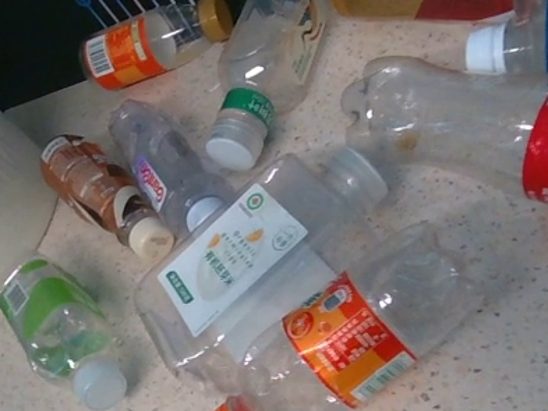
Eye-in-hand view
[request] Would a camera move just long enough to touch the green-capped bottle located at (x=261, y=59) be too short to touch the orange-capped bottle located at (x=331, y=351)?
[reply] No.
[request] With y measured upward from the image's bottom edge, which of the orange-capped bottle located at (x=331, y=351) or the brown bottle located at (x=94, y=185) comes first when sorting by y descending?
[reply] The brown bottle.
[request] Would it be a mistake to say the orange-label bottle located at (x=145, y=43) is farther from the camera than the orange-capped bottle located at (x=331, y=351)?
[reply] No.
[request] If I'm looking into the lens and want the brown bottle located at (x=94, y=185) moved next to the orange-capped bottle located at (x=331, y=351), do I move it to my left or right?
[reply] Left.
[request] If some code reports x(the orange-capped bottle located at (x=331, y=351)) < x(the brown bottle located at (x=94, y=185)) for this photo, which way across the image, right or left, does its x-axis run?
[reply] Left.
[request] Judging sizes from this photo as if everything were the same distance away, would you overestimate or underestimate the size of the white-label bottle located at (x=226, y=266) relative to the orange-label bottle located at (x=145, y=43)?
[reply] Overestimate.
